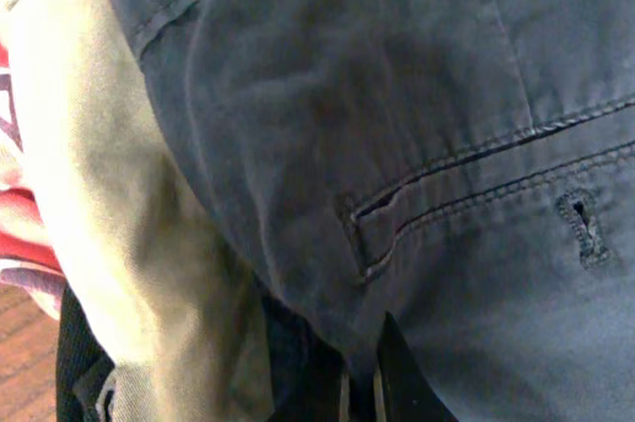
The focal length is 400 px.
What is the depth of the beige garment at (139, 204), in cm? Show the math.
Actual size ≈ 3.3 cm
Edge pixels: (49, 236), (188, 187)
Size in pixels = √((188 - 49)² + (236 - 187)²) = 147 px
Distance from the camera = focal length × actual size / size in pixels = 400 × 3.3 / 147 = 9.0 cm
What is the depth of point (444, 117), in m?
0.104
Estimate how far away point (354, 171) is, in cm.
10.0
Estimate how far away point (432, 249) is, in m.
0.101
